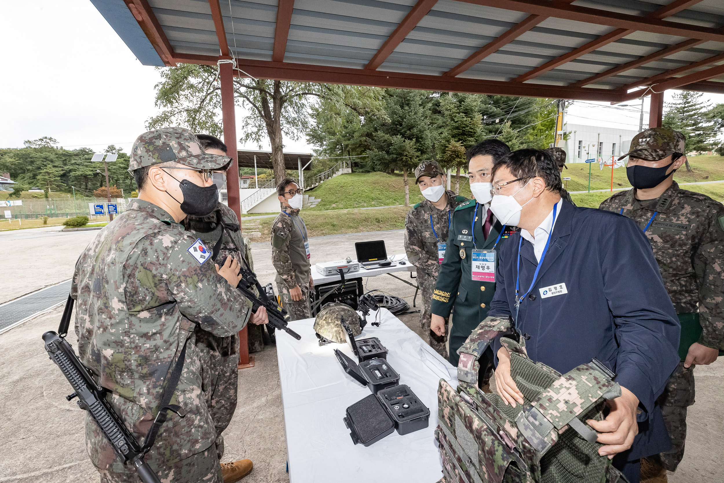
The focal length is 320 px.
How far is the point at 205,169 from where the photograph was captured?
5.12ft

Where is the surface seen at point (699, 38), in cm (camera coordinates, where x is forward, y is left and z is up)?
(355, -370, 222)

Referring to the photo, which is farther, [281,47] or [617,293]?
[281,47]

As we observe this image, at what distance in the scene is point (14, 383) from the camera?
4051 mm

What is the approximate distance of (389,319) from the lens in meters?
2.92

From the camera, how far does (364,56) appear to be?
3990 mm

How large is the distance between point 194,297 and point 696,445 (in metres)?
3.88

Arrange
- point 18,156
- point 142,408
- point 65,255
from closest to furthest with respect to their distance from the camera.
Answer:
point 142,408, point 65,255, point 18,156

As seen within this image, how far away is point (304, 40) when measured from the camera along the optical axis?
11.7ft

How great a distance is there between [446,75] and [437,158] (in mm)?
19324

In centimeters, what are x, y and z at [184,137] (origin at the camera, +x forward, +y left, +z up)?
(157, 86, 50)

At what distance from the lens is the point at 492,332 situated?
1479 millimetres

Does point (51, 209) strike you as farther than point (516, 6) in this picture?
Yes

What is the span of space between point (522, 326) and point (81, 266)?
79.5 inches

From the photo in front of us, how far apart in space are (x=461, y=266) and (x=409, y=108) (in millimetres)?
21989

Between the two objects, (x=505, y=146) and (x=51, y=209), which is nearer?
(x=505, y=146)

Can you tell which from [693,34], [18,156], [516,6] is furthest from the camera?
[18,156]

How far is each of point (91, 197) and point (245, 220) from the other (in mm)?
40886

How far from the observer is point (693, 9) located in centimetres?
333

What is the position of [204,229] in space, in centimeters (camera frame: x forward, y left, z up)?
(253, 123, 9)

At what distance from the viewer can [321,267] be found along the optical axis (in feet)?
16.5

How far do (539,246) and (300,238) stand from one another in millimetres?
3098

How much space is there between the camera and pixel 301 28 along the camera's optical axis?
3312 mm
